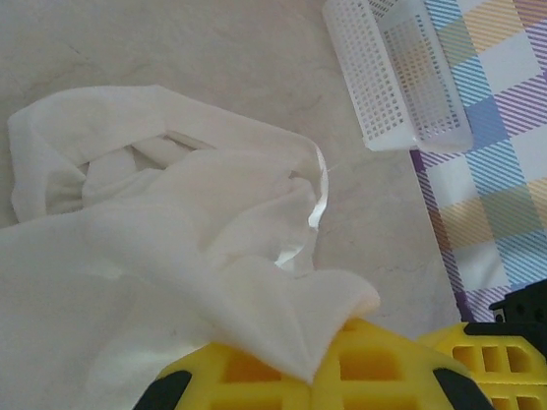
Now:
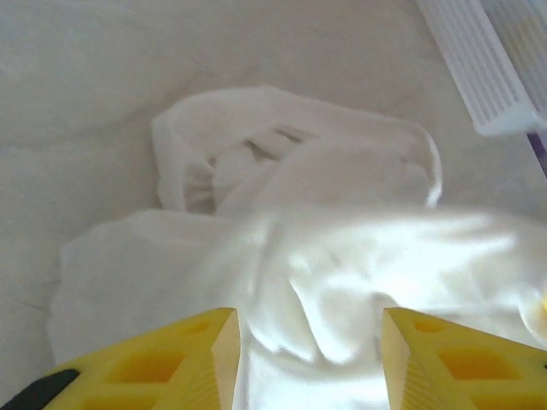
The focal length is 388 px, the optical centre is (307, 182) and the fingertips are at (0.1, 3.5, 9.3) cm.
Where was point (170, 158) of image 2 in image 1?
[30, 163]
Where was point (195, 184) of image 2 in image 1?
[64, 192]
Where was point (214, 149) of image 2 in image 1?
[88, 154]
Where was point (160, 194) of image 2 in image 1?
[15, 203]
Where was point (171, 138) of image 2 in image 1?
[33, 139]
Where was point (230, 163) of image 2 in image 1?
[106, 171]
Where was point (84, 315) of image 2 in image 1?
out of view
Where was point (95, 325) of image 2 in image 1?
out of view
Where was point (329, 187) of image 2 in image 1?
[214, 203]
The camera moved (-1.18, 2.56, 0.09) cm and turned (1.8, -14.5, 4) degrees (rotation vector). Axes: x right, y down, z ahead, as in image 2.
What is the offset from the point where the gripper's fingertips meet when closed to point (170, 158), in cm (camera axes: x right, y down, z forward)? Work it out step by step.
In image 1: (30, 163)
Lens distortion: small
With the camera's turn undone = (30, 163) rotated by (-1.8, 14.5, -4) degrees = (158, 191)
Shift in y = 191 - 158 = 33 px
Pixels from centre = 191 - 182 = 9 px
Depth = (focal length * move down - pixels from centre * move ahead) / shift = (388 * 2.56 - 9 * 0.09) / 33 = (993.28 - 0.81) / 33 = 992.47 / 33 = 30.1 cm
Right of the camera = (x - centre x) * depth / focal length = (170 - 307) * 30.1 / 388 = -10.6 cm
Down from the camera = (y - centre y) * depth / focal length = (158 - 182) * 30.1 / 388 = -1.9 cm
Offset = (right, down, depth) - fingertips = (-10.6, -1.9, 30.1) - (0.1, 3.5, 9.3) = (-10.7, -5.4, 20.8) cm
Between the fingers? no
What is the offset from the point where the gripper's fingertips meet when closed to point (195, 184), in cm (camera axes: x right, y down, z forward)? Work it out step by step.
In image 1: (64, 192)
Lens distortion: small
With the camera's turn undone = (64, 192) rotated by (-1.8, 14.5, -4) degrees = (185, 214)
Shift in y = 214 - 184 = 30 px
Pixels from centre = 214 - 182 = 32 px
Depth = (focal length * move down - pixels from centre * move ahead) / shift = (388 * 2.56 - 32 * 0.09) / 30 = (993.28 - 2.88) / 30 = 990.4 / 30 = 33.0 cm
Right of the camera = (x - centre x) * depth / focal length = (195 - 307) * 33.0 / 388 = -9.5 cm
Down from the camera = (y - centre y) * depth / focal length = (184 - 182) * 33.0 / 388 = 0.2 cm
Offset = (right, down, depth) - fingertips = (-9.5, 0.2, 33.0) - (0.1, 3.5, 9.3) = (-9.6, -3.3, 23.7) cm
Between the fingers? no
